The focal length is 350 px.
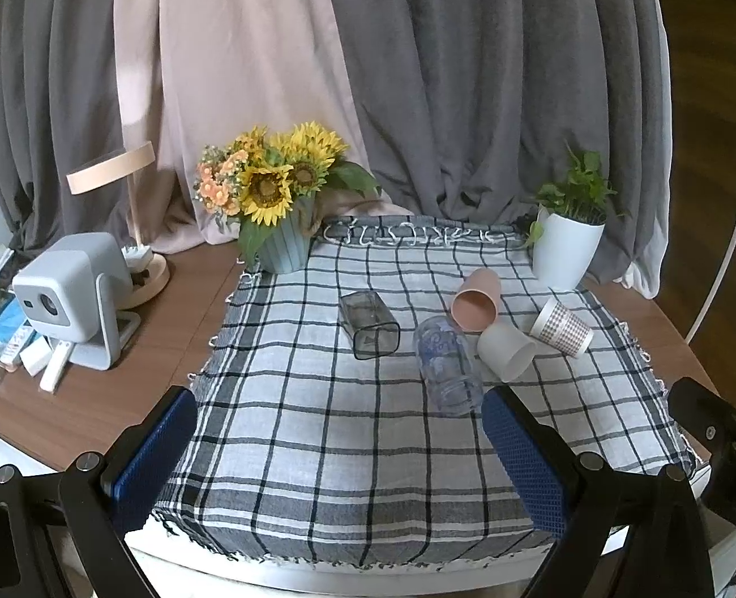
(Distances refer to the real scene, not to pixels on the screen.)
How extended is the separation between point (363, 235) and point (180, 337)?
43.1 centimetres

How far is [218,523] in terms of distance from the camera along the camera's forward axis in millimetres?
280

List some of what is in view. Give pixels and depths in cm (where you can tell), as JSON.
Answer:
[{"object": "checked cloth", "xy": [320, 448], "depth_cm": 36.7}, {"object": "dark square glass", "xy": [369, 325]}, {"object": "sunflower vase", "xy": [283, 239], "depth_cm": 60.5}, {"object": "white cup", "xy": [506, 351], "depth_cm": 42.1}, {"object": "pink cup", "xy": [476, 298], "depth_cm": 53.9}, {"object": "lamp", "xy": [112, 169], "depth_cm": 41.9}]

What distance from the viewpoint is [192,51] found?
475 mm

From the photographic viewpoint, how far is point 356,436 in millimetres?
382

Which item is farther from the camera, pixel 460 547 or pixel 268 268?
pixel 268 268

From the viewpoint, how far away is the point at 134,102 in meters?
0.523

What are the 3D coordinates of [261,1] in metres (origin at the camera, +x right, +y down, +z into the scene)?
(-0.184, -0.555, 0.450)

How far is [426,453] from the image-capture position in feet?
1.194

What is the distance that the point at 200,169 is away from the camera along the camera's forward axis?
1.550ft

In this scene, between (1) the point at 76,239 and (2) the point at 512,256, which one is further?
(2) the point at 512,256

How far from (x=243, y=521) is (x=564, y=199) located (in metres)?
0.674

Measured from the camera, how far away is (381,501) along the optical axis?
12.44 inches

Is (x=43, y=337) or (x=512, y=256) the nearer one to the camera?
(x=43, y=337)

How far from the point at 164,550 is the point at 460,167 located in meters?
0.828

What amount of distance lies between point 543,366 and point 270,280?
0.498 meters

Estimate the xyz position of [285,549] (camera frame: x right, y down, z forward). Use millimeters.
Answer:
(-83, 272, 297)

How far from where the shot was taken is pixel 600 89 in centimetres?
47.1
